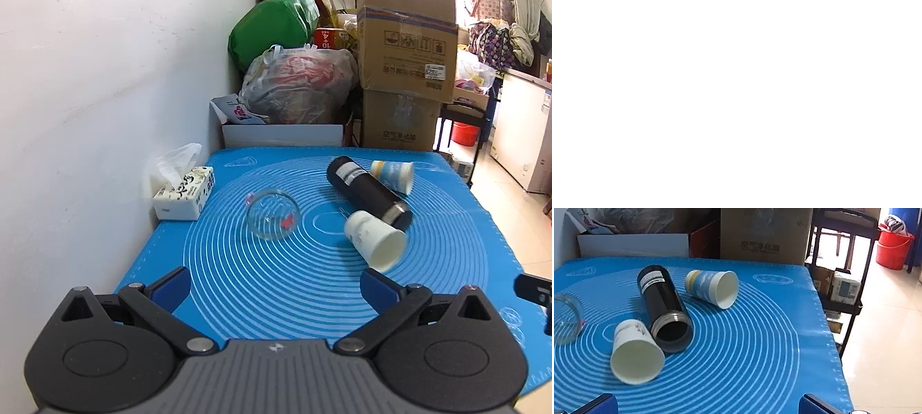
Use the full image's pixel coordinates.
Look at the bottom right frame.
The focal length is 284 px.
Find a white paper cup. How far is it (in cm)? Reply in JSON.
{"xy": [635, 351], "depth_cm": 34.4}
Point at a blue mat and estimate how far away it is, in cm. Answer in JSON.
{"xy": [733, 387], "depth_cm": 36.2}
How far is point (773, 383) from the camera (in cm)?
36.5
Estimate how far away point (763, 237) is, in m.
0.726
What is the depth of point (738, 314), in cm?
50.8
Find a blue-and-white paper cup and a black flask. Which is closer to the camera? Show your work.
Blue-and-white paper cup: pixel (714, 287), depth ≈ 48.8 cm
Black flask: pixel (665, 308), depth ≈ 40.6 cm
Comparison: 40.6 < 48.8
Closer to the camera: black flask
